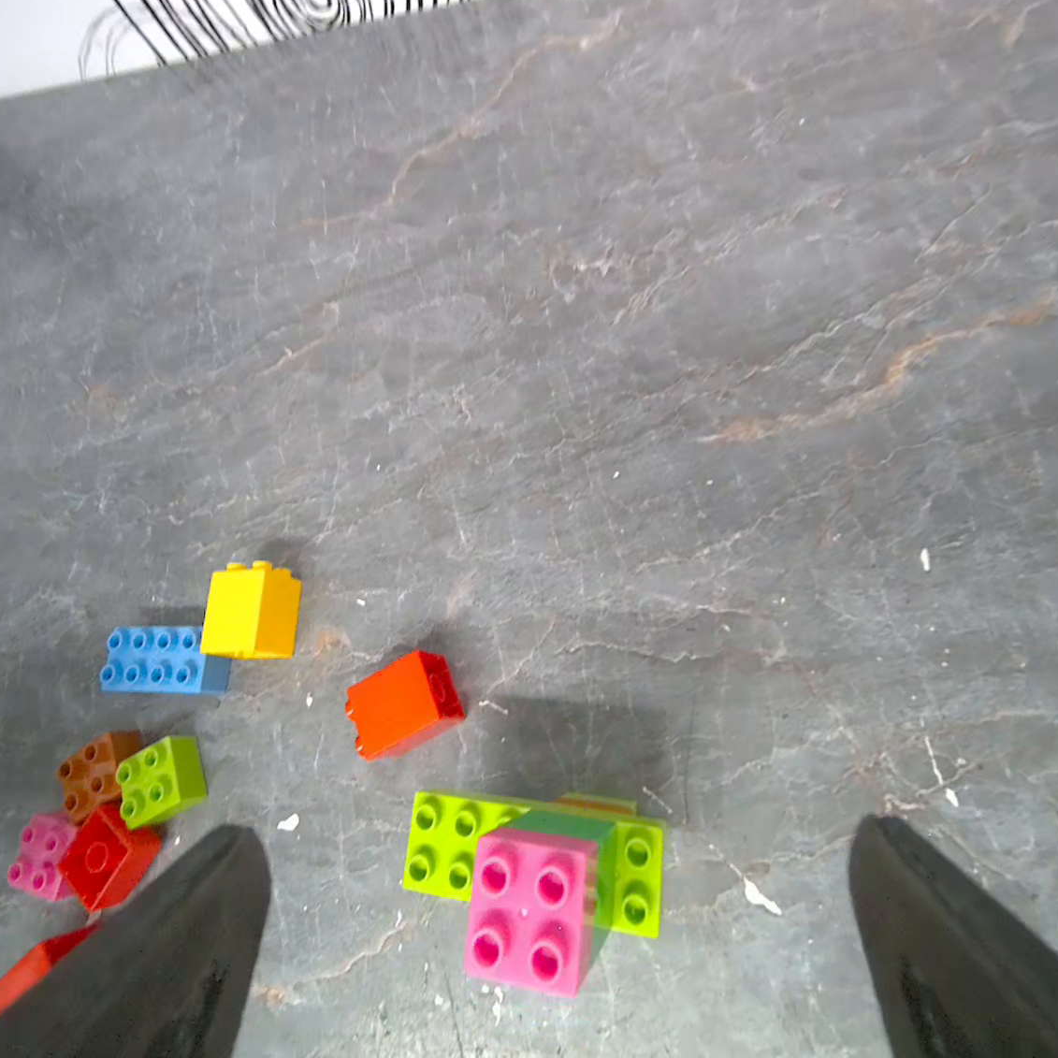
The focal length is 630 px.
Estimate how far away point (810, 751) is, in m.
0.266
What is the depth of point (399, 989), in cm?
27.8
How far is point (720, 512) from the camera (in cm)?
30.5
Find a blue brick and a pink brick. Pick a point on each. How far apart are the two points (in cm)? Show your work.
Blue brick: pixel (155, 654), depth ≈ 33.5 cm
Pink brick: pixel (529, 938), depth ≈ 16.7 cm
Difference across the image ≈ 20.9 cm
Depth difference = 33.5 - 16.7 = 16.8 cm
Straight-line distance = √(difference across the image² + depth difference²) = √(20.9² + 16.8²) = 26.8 cm
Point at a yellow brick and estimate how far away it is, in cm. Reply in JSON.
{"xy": [254, 596], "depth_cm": 31.7}
